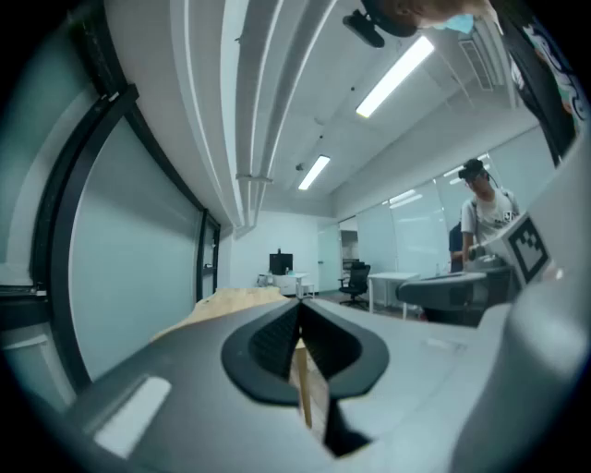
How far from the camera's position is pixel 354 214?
387.3cm

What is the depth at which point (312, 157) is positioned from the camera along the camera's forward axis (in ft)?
9.690

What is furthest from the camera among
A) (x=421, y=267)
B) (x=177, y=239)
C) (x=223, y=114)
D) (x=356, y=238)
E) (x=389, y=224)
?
(x=356, y=238)

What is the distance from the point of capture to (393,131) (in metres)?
2.043

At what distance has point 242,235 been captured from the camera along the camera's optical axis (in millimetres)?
3544

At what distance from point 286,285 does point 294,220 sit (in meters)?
1.869

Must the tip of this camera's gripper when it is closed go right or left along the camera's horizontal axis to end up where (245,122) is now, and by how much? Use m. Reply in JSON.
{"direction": "left", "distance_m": 0.370}

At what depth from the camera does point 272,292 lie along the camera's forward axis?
1.465 m

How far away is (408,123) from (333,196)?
3.260 meters

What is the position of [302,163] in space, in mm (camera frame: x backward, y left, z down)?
(-2752, -84, -1403)

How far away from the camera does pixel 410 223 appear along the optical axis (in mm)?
2311

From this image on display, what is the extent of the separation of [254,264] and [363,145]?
381.2cm

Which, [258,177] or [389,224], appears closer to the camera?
[258,177]

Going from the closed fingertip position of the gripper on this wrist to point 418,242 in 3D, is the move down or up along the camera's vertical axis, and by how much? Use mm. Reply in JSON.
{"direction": "down", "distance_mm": 167}

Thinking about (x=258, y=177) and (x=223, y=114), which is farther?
(x=258, y=177)

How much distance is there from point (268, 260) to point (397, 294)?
3.667 meters

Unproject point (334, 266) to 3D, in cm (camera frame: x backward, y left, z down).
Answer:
(-425.4, -115.0, 113.3)

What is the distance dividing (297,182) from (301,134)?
5.495 feet

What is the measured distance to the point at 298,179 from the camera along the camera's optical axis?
3723mm

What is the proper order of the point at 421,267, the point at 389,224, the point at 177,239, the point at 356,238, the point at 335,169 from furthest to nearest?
the point at 356,238 > the point at 335,169 > the point at 389,224 > the point at 421,267 > the point at 177,239

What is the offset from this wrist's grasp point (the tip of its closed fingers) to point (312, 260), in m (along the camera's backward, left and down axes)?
(-3.963, -0.414, 0.818)

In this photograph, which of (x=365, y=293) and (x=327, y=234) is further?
(x=327, y=234)

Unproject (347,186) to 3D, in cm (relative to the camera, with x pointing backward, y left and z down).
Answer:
(-411.7, -154.1, -140.1)

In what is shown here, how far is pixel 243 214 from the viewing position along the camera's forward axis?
2.731 meters

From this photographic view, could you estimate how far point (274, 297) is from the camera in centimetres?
127.5

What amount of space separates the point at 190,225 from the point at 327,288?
384.1cm

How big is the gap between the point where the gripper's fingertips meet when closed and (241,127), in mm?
1121
